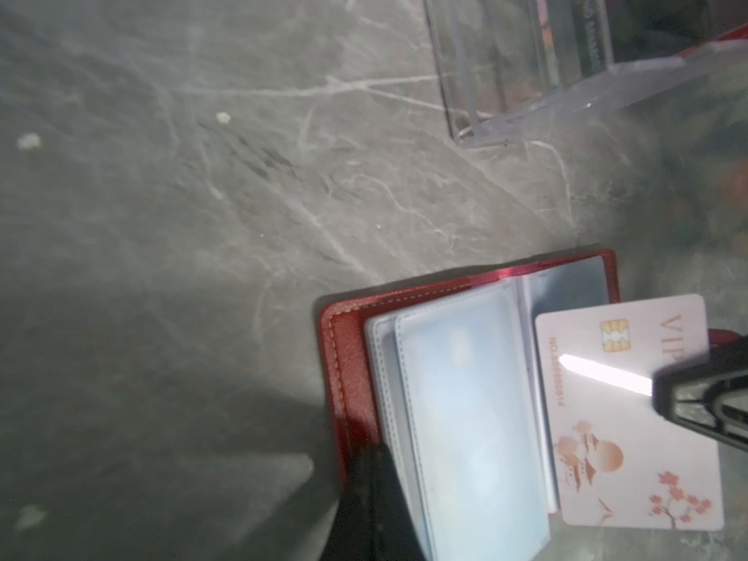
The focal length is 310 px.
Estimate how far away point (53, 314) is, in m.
0.069
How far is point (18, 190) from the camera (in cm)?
6.7
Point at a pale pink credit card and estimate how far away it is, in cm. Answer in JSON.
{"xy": [624, 438], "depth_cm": 11.8}
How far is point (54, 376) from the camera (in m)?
0.069
